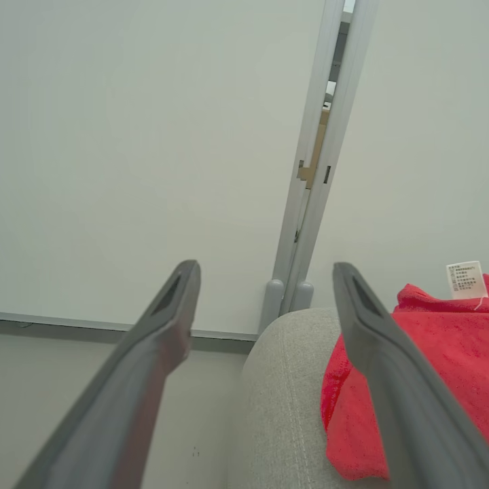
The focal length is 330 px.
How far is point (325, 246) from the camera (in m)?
0.719
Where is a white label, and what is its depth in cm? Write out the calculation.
Pixel: (464, 280)
Edges: (463, 262), (469, 298)
Size in the image = √((469 − 463)² + (298 − 262)²) = 36 px
Actual size ≈ 2.9 cm
Depth = focal length × actual size ÷ size in the image = 330 × 2.9 ÷ 36 = 26.6 cm
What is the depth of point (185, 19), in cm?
53.4
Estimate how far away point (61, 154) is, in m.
0.608
